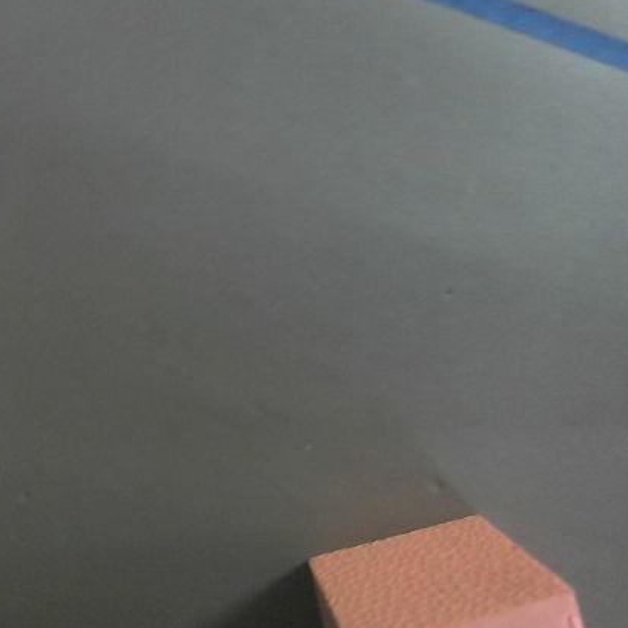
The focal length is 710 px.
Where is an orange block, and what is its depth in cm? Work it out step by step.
Location: (450, 584)
Opposite edges: (315, 581), (562, 581)
Apparent size = 562 - 315 = 247 px
True size ~ 6.9 cm
Depth = focal length * true size / apparent size = 710 * 6.9 / 247 = 19.8 cm
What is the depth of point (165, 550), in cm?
23.3
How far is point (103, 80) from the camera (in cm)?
23.1
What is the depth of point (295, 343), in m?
0.235
